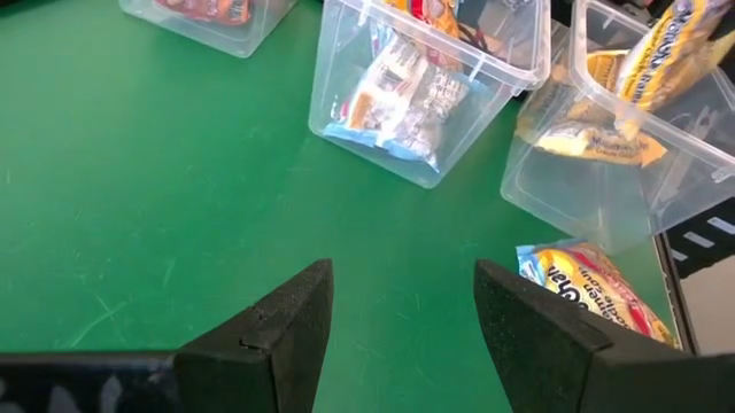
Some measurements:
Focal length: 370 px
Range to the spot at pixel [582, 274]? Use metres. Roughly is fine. It's about 0.31 m away.
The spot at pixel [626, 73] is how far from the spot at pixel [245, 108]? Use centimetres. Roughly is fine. Close to 35 cm.
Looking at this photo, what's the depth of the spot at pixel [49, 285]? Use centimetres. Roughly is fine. Depth: 22 cm.
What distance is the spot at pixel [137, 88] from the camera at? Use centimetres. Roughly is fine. It's 33 cm away.
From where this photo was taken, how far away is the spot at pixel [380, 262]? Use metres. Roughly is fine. It's roughly 0.31 m from the lens.
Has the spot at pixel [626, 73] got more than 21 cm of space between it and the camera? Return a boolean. True
